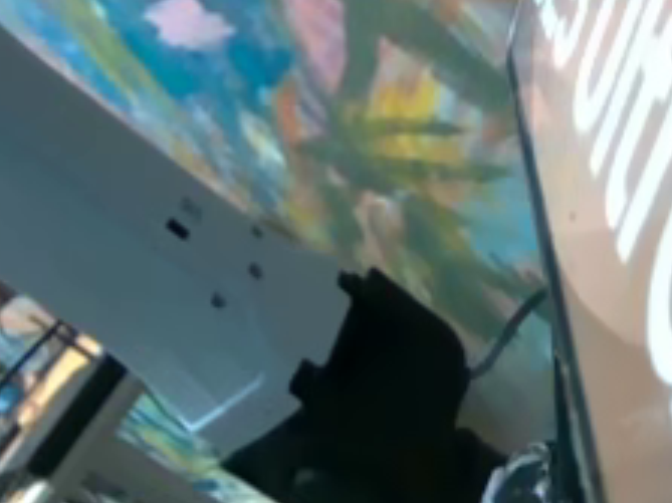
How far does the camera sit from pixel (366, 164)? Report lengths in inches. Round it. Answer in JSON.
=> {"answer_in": 55}
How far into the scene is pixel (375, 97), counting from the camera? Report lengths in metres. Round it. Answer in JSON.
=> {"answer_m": 1.26}
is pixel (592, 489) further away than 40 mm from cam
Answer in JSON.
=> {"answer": true}
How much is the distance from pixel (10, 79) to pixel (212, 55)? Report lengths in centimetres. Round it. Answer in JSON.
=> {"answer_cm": 107}
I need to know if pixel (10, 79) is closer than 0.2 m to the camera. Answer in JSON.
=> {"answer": false}
